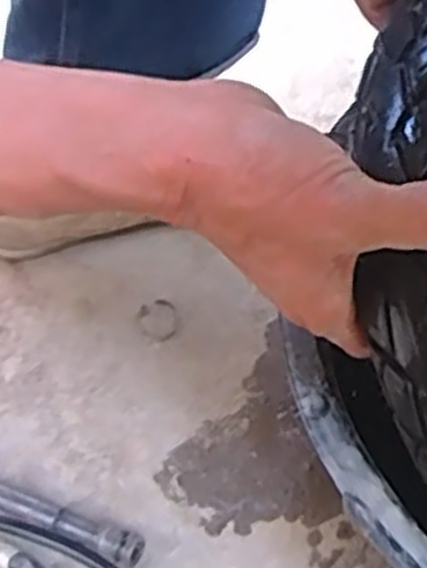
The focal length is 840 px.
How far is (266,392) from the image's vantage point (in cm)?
62.4

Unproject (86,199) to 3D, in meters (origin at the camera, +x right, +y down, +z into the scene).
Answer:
(-0.045, -0.029, 0.314)

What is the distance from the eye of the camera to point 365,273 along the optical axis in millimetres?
344

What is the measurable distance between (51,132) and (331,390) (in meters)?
0.186

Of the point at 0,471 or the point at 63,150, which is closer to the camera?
the point at 63,150

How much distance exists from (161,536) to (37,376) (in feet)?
0.562

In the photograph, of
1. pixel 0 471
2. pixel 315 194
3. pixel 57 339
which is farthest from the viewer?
pixel 57 339

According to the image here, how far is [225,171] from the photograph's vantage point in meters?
0.312

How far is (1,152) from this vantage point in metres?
0.309

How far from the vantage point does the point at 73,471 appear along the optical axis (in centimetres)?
60.0

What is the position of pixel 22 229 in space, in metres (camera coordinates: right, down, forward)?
(-0.154, -0.041, 0.705)

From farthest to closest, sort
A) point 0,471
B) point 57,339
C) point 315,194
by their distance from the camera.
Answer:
point 57,339 → point 0,471 → point 315,194

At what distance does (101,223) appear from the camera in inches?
27.68

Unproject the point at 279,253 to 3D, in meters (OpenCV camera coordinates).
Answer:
(0.025, -0.011, 0.323)

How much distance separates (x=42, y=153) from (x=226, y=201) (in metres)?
0.067

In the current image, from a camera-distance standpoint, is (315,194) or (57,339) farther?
(57,339)

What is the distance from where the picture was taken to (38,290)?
0.708 m

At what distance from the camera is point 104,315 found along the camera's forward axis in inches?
27.09

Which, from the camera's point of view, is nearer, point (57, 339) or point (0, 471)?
point (0, 471)

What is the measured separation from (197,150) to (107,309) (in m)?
0.394

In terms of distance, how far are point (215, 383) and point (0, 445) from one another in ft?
0.544

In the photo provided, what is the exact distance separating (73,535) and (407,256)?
0.333m

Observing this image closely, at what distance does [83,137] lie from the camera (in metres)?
0.314
